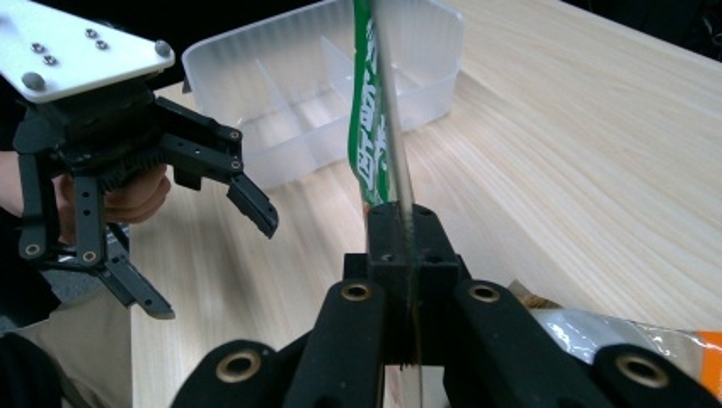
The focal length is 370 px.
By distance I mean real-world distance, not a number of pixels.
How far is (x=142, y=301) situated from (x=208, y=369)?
151mm

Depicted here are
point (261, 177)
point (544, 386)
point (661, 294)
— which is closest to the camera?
point (544, 386)

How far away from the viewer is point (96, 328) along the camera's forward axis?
1.196 ft

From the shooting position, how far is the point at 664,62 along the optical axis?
1.305 feet

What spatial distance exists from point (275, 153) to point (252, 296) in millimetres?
116

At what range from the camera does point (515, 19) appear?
506 mm

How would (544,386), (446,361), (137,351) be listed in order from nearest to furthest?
1. (544,386)
2. (446,361)
3. (137,351)

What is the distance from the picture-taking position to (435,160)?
342 millimetres

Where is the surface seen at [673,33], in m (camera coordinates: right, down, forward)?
(0.901, -0.493, 1.061)

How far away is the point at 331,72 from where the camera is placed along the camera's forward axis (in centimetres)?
41.6

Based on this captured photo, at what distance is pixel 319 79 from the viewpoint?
42.7cm

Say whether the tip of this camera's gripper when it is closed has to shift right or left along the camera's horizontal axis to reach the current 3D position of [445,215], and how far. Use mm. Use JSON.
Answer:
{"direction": "right", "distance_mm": 59}

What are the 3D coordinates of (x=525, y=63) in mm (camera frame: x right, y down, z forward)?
(192, -163, 429)

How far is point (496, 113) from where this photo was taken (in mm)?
376

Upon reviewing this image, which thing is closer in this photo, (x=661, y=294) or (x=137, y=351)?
(x=661, y=294)

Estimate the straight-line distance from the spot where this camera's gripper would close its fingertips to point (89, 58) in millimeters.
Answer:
155

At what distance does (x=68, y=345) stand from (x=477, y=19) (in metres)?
0.62

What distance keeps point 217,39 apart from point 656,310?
41.4 centimetres

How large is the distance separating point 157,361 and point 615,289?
12.11 inches

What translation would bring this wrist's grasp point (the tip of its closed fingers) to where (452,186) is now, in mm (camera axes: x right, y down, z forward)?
(70, -22, 206)

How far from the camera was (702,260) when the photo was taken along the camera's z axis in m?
0.24

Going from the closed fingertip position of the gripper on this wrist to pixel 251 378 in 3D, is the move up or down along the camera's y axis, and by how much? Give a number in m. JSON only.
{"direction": "down", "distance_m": 0.018}

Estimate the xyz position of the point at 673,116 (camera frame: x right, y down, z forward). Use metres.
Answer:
(0.290, -0.081, 0.340)

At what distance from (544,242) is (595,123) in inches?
6.14

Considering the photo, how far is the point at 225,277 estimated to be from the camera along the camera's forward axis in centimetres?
28.6

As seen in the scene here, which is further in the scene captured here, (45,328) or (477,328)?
(45,328)

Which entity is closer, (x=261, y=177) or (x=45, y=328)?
(x=261, y=177)
